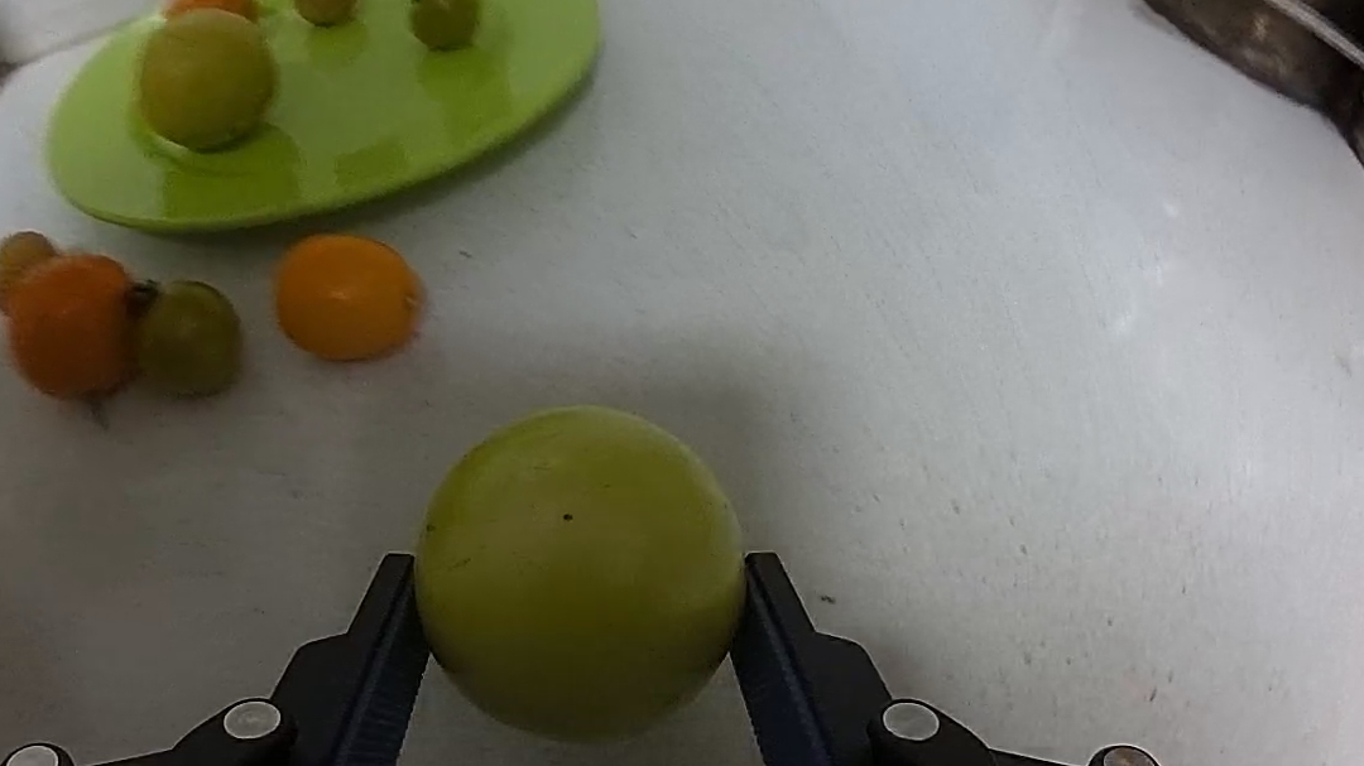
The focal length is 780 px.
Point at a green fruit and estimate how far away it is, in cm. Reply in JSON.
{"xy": [579, 567], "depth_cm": 9.3}
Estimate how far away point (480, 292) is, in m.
0.213
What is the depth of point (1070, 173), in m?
0.254
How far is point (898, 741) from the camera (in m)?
0.070
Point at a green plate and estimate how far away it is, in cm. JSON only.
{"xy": [368, 117], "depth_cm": 26.1}
